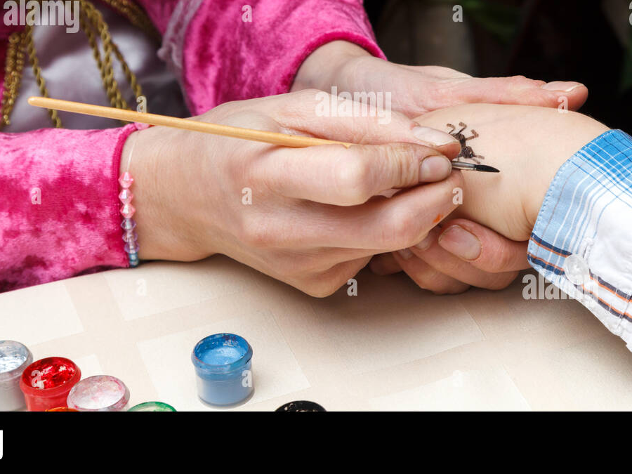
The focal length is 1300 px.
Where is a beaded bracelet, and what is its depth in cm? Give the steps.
Pixel: (128, 211)
Opposite edges: (131, 266), (139, 125)
Size in pixels = sqrt((139 - 131)^2 + (266 - 125)^2) = 141 px
Physical size ≈ 6.6 cm
Distance from the camera = focal length * physical size / size in pixels = 1300 * 6.6 / 141 = 60.9 cm
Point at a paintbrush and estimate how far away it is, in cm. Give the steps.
Pixel: (209, 126)
Opposite edges: (27, 100), (498, 170)
Size in pixels = sqrt((498 - 27)^2 + (170 - 100)^2) = 476 px
Physical size ≈ 19.7 cm
Distance from the camera = focal length * physical size / size in pixels = 1300 * 19.7 / 476 = 53.8 cm
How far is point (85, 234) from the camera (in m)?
0.606
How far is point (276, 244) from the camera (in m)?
0.560
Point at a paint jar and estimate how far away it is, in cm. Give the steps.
Pixel: (222, 369)
Opposite edges: (220, 334), (225, 406)
Size in pixels = sqrt((225 - 220)^2 + (406 - 334)^2) = 72 px
Physical size ≈ 2.9 cm
Distance from the camera = focal length * physical size / size in pixels = 1300 * 2.9 / 72 = 52.4 cm
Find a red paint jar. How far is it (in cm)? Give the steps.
Pixel: (48, 383)
Opposite edges: (25, 401), (74, 364)
Size in pixels = sqrt((74 - 25)^2 + (401 - 364)^2) = 61 px
Physical size ≈ 2.5 cm
Distance from the camera = focal length * physical size / size in pixels = 1300 * 2.5 / 61 = 53.3 cm
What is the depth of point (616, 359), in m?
0.560
